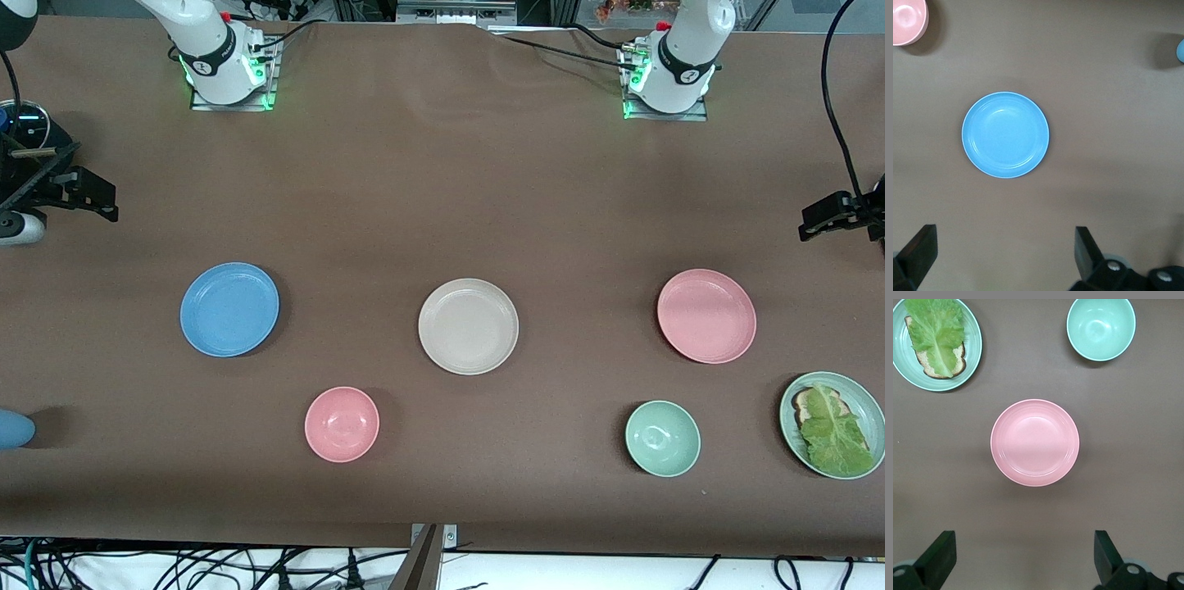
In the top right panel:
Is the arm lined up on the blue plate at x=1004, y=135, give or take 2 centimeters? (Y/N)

N

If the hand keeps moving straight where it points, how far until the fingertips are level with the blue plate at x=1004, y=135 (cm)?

40

